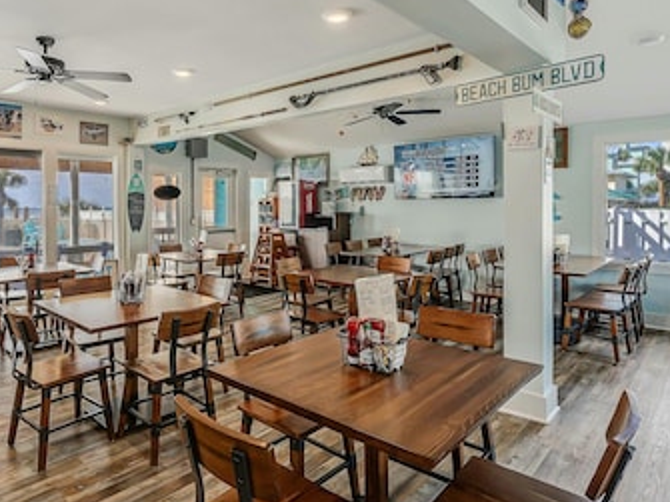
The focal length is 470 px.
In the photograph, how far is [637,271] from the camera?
522cm

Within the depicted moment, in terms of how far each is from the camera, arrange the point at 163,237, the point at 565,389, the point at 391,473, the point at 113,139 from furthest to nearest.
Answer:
the point at 163,237 > the point at 113,139 > the point at 565,389 > the point at 391,473

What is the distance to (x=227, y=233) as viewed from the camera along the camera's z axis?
27.7 ft

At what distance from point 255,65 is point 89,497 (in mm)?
3488

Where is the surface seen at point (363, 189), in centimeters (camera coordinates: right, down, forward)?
(38, -111, 814)

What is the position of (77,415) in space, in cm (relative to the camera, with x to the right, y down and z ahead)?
(-168, 104, 288)

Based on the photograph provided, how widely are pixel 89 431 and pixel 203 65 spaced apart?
3.10 metres

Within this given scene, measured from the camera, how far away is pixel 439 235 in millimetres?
7476

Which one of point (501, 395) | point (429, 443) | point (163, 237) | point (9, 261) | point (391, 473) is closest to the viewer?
point (429, 443)

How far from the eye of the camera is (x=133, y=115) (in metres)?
6.15

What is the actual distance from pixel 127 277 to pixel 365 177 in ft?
17.3

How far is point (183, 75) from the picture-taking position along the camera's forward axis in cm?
429

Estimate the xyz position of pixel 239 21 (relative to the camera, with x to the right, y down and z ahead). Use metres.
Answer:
(-0.69, -1.60, 3.06)

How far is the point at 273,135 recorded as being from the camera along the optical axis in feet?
26.8

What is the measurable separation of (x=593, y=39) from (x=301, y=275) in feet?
9.38

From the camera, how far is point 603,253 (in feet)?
21.0

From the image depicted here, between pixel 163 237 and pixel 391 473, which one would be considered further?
pixel 163 237

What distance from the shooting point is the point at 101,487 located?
235 centimetres

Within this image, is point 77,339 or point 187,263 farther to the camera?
point 187,263

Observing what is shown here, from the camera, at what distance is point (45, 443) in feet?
7.96

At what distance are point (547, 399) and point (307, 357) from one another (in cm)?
206

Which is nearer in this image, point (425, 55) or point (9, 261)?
point (425, 55)

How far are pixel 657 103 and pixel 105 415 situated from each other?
5.96 m
